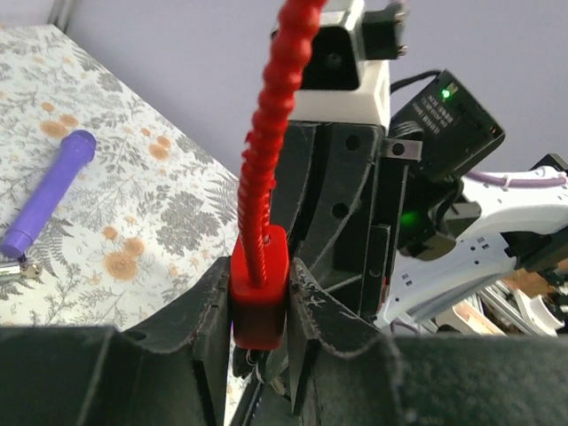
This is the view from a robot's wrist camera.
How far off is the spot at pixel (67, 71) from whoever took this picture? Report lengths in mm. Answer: 704 mm or so.
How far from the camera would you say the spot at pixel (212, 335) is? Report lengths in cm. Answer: 8.3 cm.
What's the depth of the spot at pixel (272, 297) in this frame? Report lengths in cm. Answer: About 11.5 cm.
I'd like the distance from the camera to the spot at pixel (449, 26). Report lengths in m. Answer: The depth is 0.636 m.
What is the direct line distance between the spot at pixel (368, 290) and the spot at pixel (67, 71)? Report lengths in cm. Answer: Straight line: 74.7 cm.
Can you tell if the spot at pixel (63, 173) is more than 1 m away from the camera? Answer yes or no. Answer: no
